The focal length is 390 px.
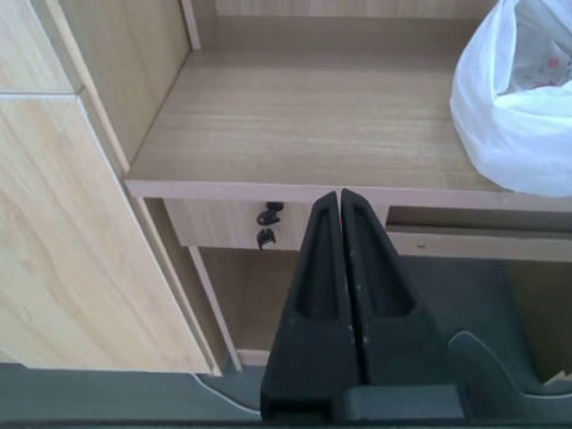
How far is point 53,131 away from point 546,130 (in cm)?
47.2

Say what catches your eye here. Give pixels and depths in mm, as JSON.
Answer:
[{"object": "bag", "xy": [564, 107], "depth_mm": 361}]

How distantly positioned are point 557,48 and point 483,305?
27.25 inches

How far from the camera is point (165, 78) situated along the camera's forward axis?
0.521 m

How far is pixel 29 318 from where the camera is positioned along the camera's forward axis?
66.9 centimetres

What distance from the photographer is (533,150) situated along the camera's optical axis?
1.236ft

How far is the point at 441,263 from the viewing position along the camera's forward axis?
111.6cm

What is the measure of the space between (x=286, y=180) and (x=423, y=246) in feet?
0.703

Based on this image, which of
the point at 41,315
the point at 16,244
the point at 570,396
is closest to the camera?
the point at 16,244

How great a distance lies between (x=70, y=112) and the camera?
1.207 ft

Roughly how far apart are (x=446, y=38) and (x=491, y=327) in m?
0.721

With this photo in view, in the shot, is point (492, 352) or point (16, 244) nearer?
point (16, 244)

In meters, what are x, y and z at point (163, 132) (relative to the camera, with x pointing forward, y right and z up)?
(0.482, -0.146, 0.099)

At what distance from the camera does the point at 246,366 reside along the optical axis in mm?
887

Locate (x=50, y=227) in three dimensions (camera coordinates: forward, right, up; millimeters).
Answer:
(489, -286, -16)

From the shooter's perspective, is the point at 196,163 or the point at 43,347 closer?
the point at 196,163

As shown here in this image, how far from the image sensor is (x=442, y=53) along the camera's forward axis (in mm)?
599

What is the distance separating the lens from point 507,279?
1.057 metres
